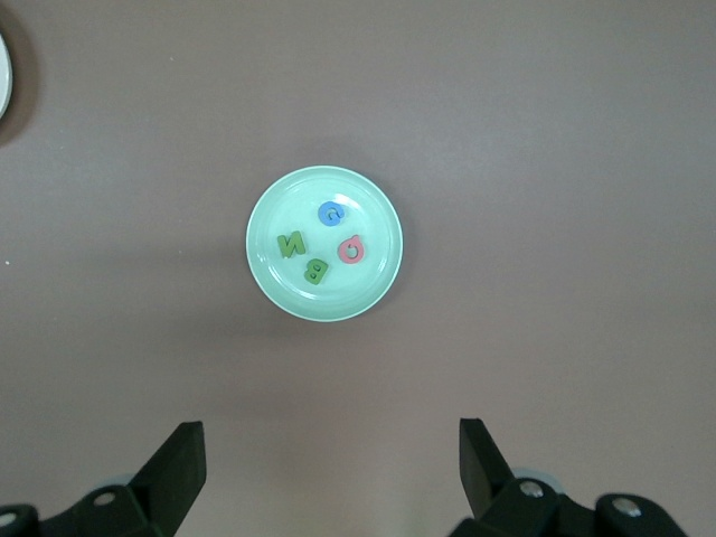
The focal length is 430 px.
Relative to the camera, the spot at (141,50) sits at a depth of 536mm.
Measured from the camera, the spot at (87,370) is 609mm away.
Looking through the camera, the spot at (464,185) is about 557mm away.
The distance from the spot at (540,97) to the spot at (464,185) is 141mm.
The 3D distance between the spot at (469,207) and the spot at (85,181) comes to 504mm.
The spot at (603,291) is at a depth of 578mm.
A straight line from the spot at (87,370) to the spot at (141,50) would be 438mm long.
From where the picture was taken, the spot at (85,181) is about 564mm away.
